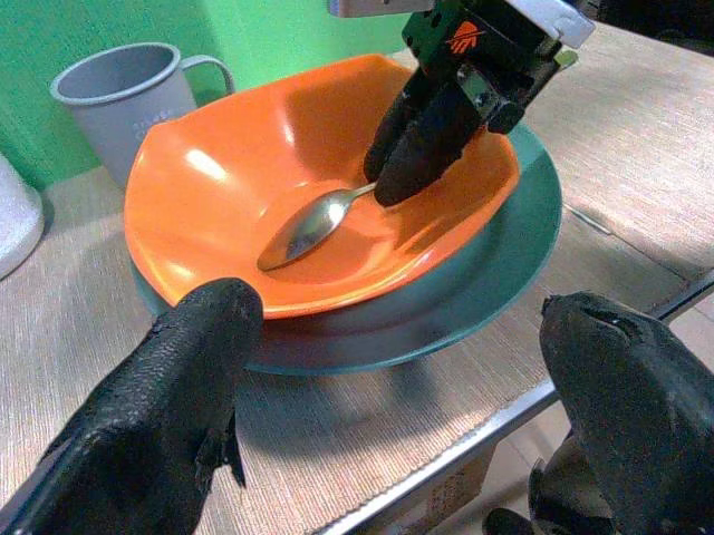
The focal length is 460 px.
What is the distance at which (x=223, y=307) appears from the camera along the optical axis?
0.081 metres

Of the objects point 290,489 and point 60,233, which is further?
point 60,233

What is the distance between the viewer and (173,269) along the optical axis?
0.202 metres

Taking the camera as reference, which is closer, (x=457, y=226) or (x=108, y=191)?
(x=457, y=226)

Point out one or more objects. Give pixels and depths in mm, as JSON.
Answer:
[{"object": "spoon", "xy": [318, 221], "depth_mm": 250}]

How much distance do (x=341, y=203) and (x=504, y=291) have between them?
0.334 feet

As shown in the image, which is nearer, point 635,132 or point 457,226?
point 457,226

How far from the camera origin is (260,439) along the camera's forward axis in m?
0.194

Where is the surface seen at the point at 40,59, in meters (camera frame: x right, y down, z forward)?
(-0.221, -0.144, 0.312)

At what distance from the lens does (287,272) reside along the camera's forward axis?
9.55 inches

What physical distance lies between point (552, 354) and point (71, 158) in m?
0.388

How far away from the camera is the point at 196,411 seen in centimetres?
6.9

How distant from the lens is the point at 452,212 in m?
0.218

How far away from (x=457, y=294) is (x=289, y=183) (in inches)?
5.35

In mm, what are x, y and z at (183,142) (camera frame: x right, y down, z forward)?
(-103, -73, 263)

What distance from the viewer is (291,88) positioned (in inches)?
11.14

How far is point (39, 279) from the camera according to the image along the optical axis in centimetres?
28.3

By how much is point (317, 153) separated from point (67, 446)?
9.98 inches
